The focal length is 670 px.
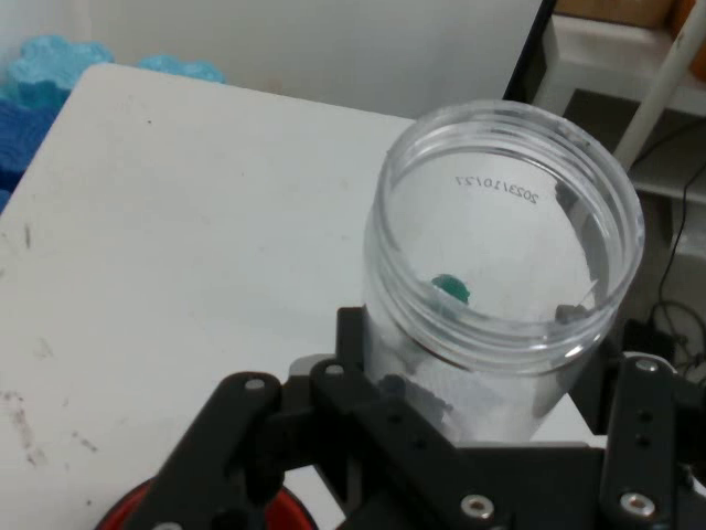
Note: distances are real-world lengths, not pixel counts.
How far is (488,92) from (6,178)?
2.627 ft

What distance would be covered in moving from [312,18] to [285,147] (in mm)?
436

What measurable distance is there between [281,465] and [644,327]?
1.37 meters

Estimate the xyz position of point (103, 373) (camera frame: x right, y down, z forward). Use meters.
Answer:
(-0.207, 0.091, 0.555)

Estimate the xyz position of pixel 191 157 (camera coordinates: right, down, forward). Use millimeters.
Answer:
(-179, -118, 736)

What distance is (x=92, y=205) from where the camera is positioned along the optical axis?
26.35 inches

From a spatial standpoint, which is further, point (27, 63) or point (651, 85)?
point (651, 85)

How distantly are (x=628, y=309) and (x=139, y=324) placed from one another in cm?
114.3

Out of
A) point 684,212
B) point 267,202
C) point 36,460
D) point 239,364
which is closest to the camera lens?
point 36,460

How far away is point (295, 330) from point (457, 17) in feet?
2.28

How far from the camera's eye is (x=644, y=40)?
124.4cm

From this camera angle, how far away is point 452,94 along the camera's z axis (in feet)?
3.97

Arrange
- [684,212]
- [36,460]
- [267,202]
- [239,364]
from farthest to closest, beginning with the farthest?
[684,212], [267,202], [239,364], [36,460]

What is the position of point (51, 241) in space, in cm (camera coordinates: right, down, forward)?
(-28.5, -2.1, 63.4)

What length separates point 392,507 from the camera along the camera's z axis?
0.336ft

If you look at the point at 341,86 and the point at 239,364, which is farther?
the point at 341,86

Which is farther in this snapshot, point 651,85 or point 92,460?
point 651,85

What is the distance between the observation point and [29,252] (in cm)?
62.2

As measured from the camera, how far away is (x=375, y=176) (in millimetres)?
762

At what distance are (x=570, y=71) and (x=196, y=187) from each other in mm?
761

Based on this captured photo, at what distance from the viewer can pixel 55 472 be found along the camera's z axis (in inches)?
19.64

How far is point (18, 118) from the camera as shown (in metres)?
0.80

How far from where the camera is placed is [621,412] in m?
0.12
